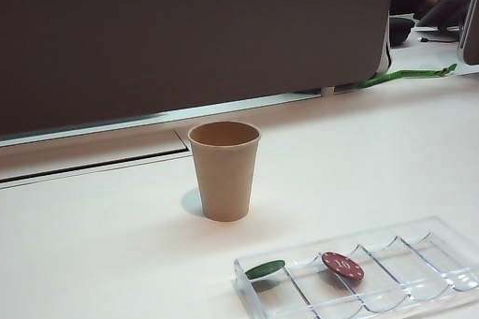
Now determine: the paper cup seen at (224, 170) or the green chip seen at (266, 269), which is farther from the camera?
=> paper cup
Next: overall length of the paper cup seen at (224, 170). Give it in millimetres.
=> 109
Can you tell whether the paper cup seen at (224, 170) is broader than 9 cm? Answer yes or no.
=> no
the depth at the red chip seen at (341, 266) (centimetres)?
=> 37
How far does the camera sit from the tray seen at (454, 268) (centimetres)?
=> 38
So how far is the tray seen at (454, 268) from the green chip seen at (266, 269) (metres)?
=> 0.17
